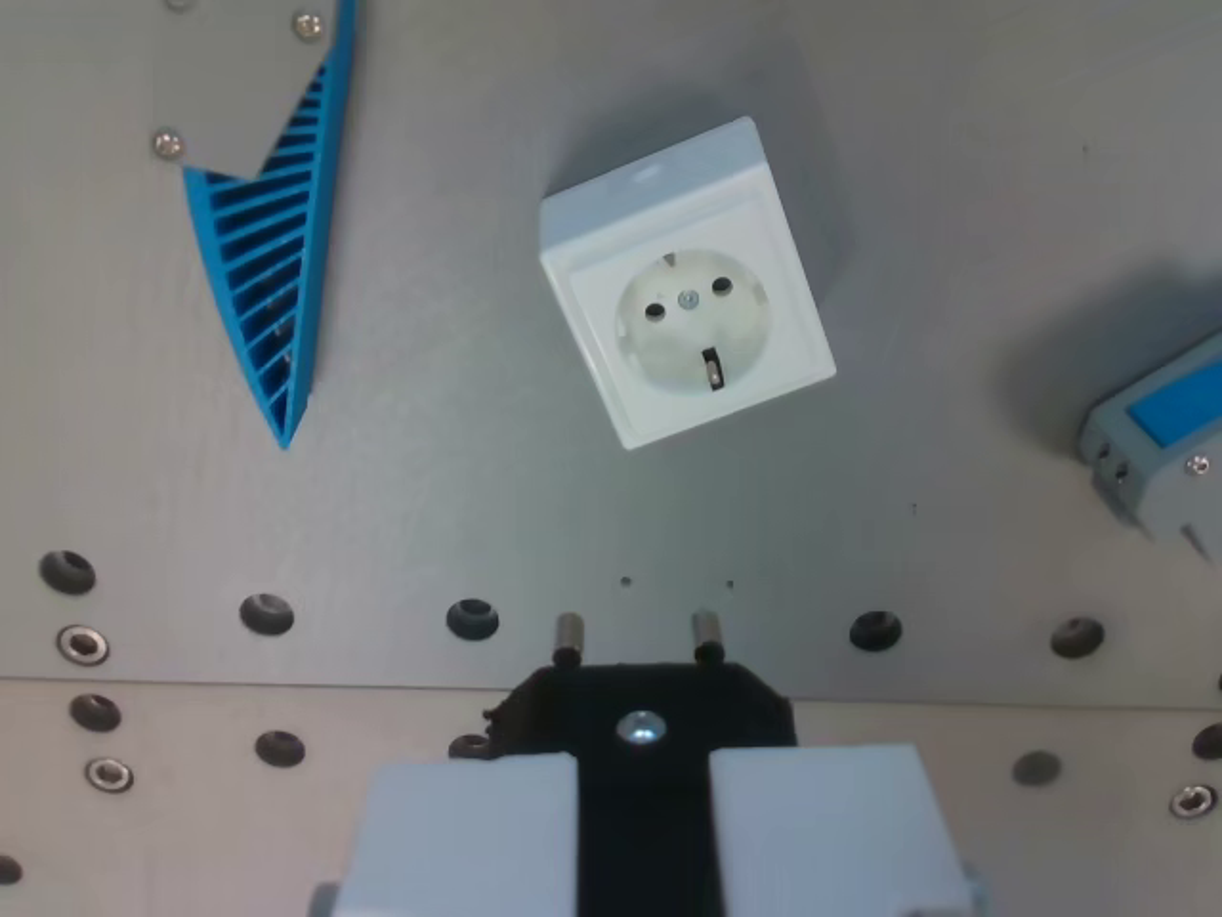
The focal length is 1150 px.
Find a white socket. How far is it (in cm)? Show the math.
Pixel: (673, 266)
Opposite edges: (637, 163), (727, 412)
Size in the image = sqrt((727 - 637)^2 + (412 - 163)^2) = 265 px
Real size ≈ 7.3 cm
Distance from the camera = focal length * real size / size in the image = 1150 * 7.3 / 265 = 31.7 cm
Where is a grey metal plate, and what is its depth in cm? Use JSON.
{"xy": [995, 170], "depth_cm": 32.9}
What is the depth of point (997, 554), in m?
0.392
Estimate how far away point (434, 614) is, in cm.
39.9
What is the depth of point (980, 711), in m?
0.426
